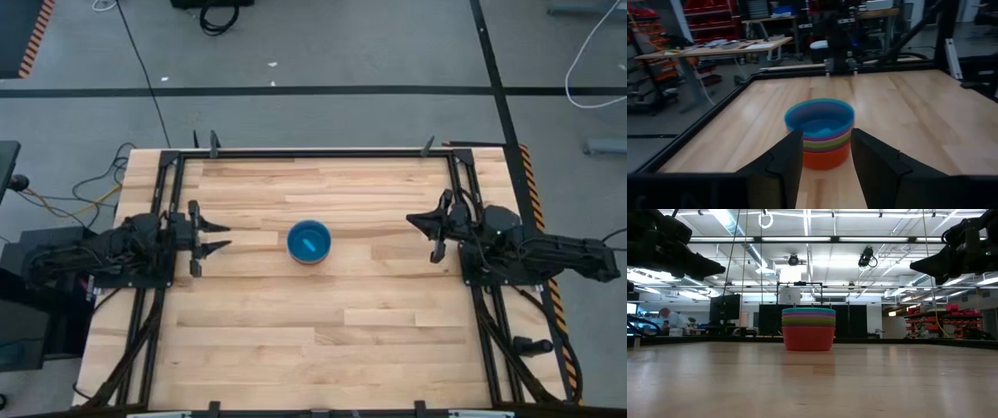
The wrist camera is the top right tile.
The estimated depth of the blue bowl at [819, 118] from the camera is 37.7 cm.
